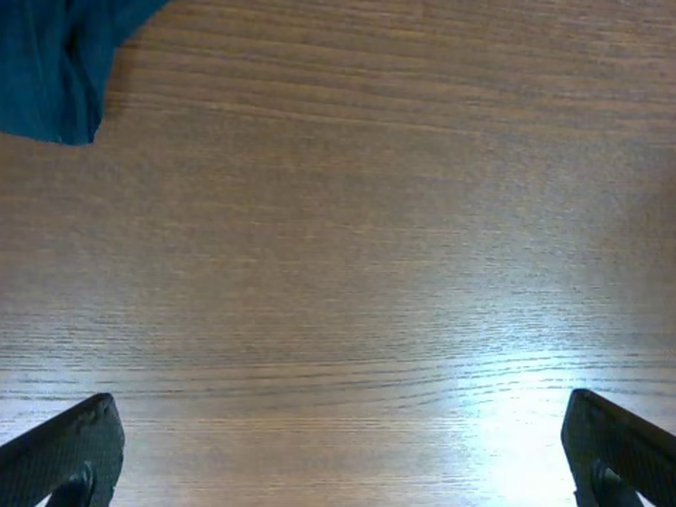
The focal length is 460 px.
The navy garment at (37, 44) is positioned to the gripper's left.
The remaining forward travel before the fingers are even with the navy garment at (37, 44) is 11.8 cm.
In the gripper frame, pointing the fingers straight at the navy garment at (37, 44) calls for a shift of 11.7 cm to the left and 6.8 cm up.
